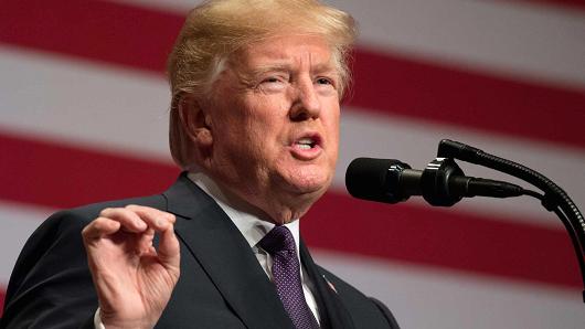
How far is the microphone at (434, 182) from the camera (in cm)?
336.9
